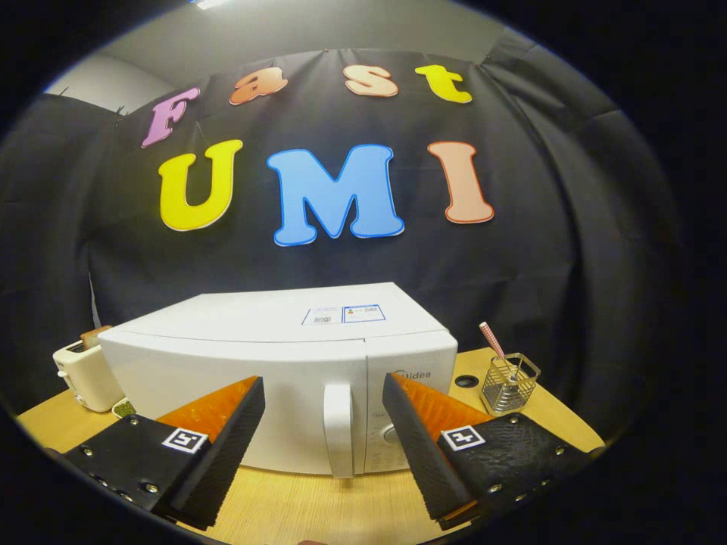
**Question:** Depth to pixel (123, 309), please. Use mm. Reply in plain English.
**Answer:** The camera sees pixel (123, 309) at a depth of 567 millimeters.

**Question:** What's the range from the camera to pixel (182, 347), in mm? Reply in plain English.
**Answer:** The depth of pixel (182, 347) is 159 millimeters.

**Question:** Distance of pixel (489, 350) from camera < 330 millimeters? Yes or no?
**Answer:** no

